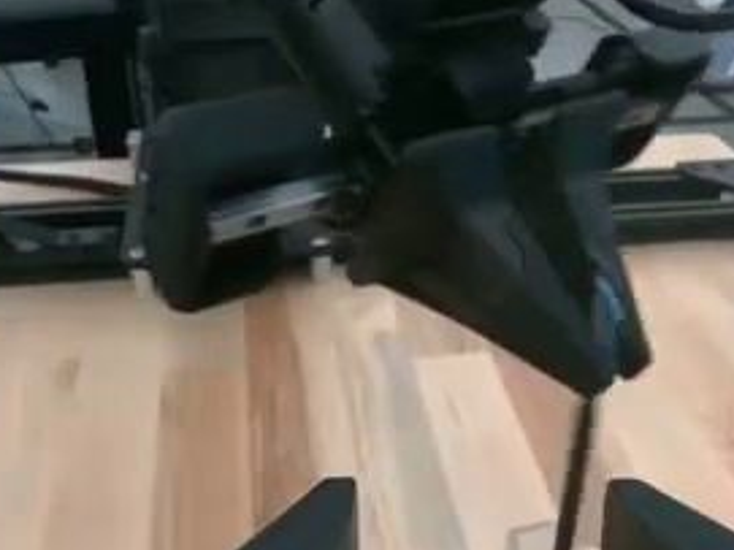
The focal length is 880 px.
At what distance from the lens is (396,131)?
0.228 meters

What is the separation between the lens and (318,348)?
18.65 inches

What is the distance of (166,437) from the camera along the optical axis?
41.1 centimetres

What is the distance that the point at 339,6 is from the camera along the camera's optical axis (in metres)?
0.241

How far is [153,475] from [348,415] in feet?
0.314

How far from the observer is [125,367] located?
1.504 feet

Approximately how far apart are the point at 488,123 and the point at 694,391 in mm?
265

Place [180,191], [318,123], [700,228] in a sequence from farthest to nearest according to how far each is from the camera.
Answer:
[700,228] → [318,123] → [180,191]

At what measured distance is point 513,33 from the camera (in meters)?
0.250

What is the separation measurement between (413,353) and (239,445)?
0.111 m

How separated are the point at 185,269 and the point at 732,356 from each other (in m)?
0.348

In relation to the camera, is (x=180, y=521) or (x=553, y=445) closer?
(x=180, y=521)

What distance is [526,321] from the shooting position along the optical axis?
22.2cm

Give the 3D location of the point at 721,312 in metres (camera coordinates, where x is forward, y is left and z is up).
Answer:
(0.505, -0.208, -0.022)

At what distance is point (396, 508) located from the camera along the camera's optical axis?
1.223 ft

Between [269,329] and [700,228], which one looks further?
[700,228]

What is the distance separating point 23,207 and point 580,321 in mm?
440

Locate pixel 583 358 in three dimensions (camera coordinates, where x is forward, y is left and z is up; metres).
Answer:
(0.216, -0.054, -0.021)

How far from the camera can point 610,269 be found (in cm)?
22.8

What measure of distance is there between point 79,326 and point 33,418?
79 mm

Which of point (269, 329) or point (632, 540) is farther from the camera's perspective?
point (269, 329)

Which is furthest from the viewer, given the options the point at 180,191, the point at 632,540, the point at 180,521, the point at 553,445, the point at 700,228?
the point at 700,228

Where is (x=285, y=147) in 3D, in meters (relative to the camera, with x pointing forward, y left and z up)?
(0.220, 0.020, 0.031)
